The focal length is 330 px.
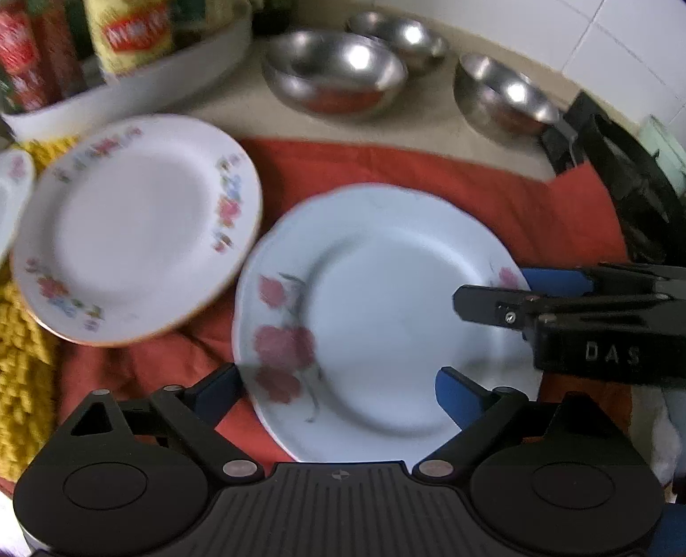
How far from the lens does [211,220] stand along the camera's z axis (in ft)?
0.611

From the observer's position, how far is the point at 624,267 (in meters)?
0.148

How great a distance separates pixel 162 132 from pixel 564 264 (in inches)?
12.74

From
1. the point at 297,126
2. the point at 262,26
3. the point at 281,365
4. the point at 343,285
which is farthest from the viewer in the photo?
the point at 262,26

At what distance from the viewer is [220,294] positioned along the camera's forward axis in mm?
172

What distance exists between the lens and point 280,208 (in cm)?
20.4

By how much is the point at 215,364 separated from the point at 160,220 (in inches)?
3.77

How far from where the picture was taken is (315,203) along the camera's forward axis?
0.580 ft

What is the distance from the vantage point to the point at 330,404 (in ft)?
0.459

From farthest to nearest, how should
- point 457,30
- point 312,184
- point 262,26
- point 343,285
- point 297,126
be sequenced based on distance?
1. point 457,30
2. point 262,26
3. point 297,126
4. point 312,184
5. point 343,285

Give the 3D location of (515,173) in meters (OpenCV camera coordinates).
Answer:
(0.157, -0.097, 0.263)

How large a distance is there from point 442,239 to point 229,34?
251 millimetres

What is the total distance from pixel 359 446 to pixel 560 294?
0.476 ft

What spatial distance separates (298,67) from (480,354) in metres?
0.255

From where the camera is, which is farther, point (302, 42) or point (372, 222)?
point (302, 42)

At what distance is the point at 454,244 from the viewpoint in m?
0.182

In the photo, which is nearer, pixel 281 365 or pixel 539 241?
pixel 281 365

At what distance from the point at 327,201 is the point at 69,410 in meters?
0.188

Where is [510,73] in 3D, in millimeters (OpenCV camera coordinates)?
(177, -220, 269)

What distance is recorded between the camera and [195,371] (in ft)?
0.495

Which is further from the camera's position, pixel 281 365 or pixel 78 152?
pixel 78 152

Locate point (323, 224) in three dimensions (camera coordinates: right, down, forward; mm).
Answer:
(-10, -29, 175)

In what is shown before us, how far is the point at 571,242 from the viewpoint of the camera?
9.12 inches
